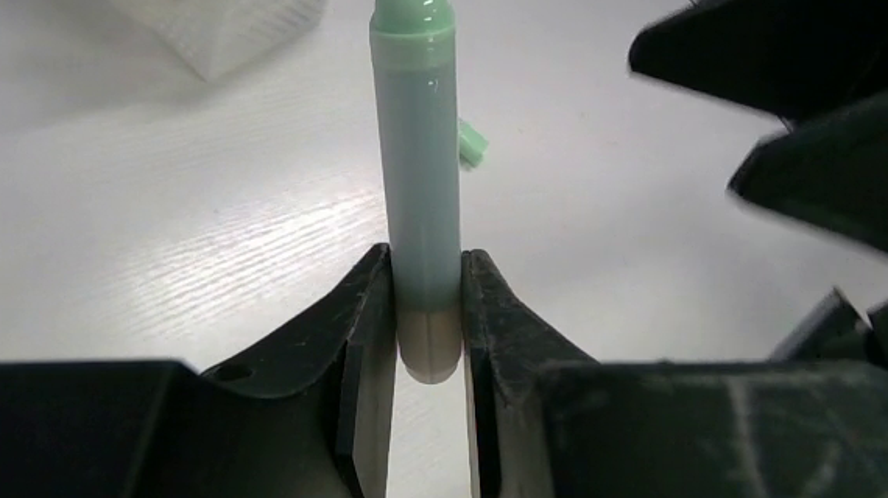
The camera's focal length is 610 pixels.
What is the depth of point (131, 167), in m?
0.381
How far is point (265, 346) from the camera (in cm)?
8.3
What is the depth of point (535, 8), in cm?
63.5
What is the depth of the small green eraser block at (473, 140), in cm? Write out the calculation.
True size ≈ 3.0 cm
Opposite edges: (473, 127), (475, 164)
Size in the image = sqrt((475 - 473)^2 + (164 - 127)^2) = 37 px
Depth = focal length * true size / size in the image = 610 * 3.0 / 37 = 49.5 cm
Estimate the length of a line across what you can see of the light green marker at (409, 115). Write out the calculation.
True size ≈ 1.4 cm
Opposite edges: (380, 117), (457, 114)
Size in the image = sqrt((457 - 380)^2 + (117 - 114)^2) = 77 px
